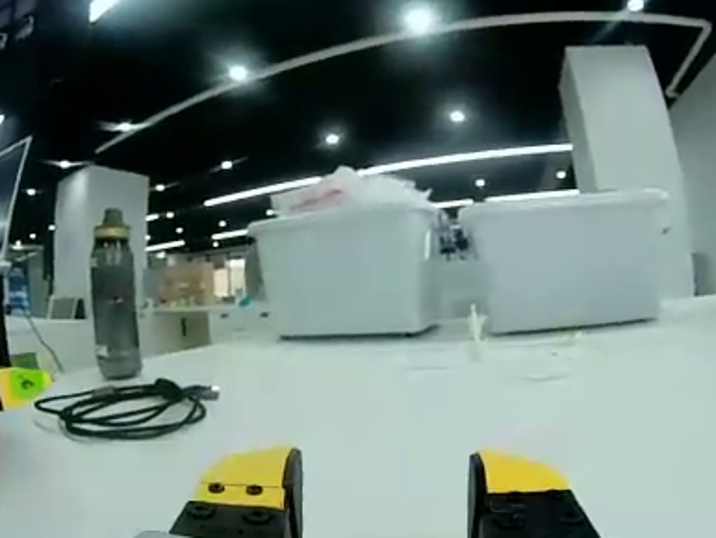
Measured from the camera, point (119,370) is 48.1 centimetres away.
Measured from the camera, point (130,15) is 225.9 centimetres away.
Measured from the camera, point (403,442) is 25.5 centimetres away.
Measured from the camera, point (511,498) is 7.4 centimetres away.
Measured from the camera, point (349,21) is 273.3 centimetres away.
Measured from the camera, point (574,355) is 44.1 centimetres away.
